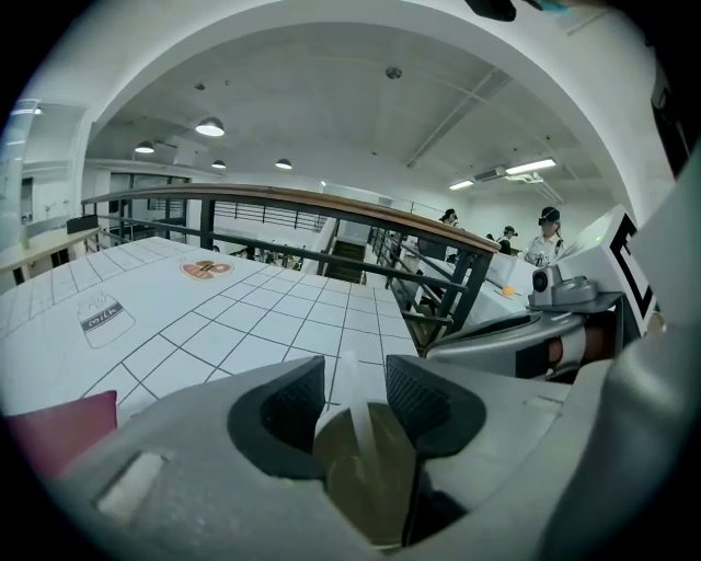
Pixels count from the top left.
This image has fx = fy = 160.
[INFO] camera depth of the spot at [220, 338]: 7.2in.
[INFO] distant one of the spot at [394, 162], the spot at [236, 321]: The spot at [394, 162].
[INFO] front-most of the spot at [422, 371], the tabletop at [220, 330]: The spot at [422, 371].
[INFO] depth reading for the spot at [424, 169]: 173.5in.
